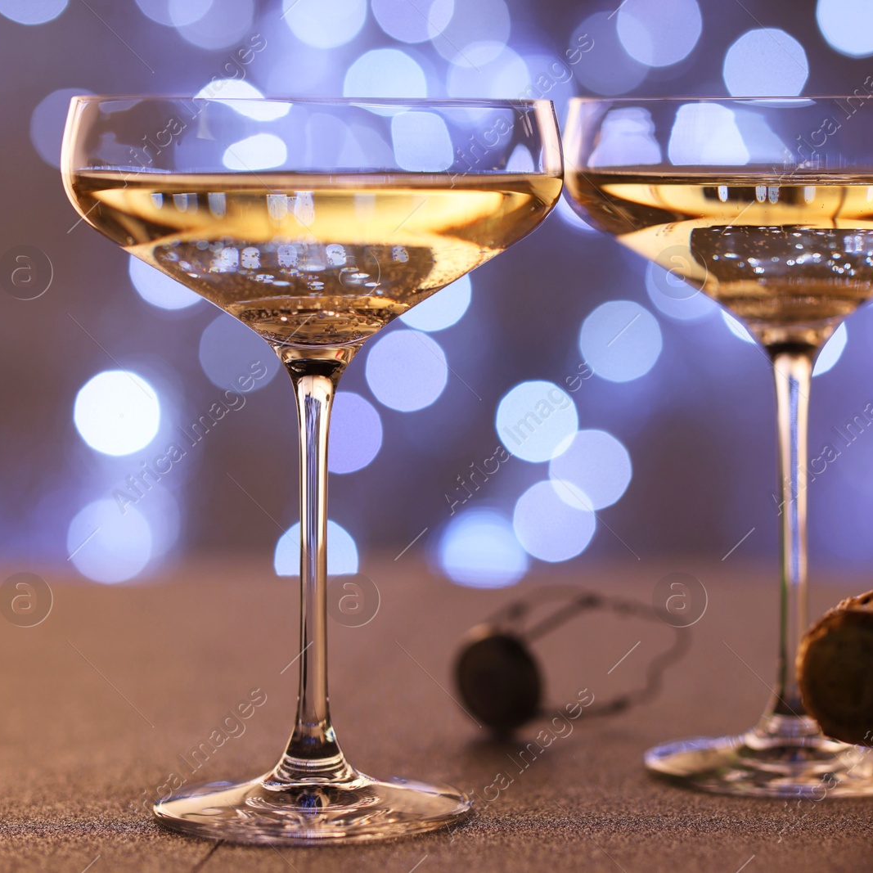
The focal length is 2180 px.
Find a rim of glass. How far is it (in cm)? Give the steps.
Position in the image: (339, 102)
Endpoints: (71, 98), (551, 102)
Apparent span = √((551 − 71)² + (102 − 98)²) = 480 px
Actual span ≈ 10.8 cm
Depth = focal length × actual span ÷ apparent span = 2180 × 10.8 ÷ 480 = 49.0 cm
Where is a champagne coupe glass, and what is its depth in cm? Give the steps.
Position in the image: (313, 301)
Endpoints: (313, 102), (313, 840)
Apparent span = 840 − 102 = 738 px
Actual span ≈ 16.5 cm
Depth = focal length × actual span ÷ apparent span = 2180 × 16.5 ÷ 738 = 48.7 cm
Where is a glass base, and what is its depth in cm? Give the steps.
Position in the image: (312, 811)
Endpoints: (153, 813), (470, 807)
Apparent span = √((470 − 153)² + (813 − 807)²) = 317 px
Actual span ≈ 7.1 cm
Depth = focal length × actual span ÷ apparent span = 2180 × 7.1 ÷ 317 = 48.8 cm
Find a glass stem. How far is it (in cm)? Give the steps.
Position in the image: (312, 641)
Endpoints: (312, 359), (312, 779)
Apparent span = 779 − 359 = 420 px
Actual span ≈ 9.8 cm
Depth = focal length × actual span ÷ apparent span = 2180 × 9.8 ÷ 420 = 50.9 cm
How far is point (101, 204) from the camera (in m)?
0.497
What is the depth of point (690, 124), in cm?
54.6
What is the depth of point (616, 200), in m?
0.554
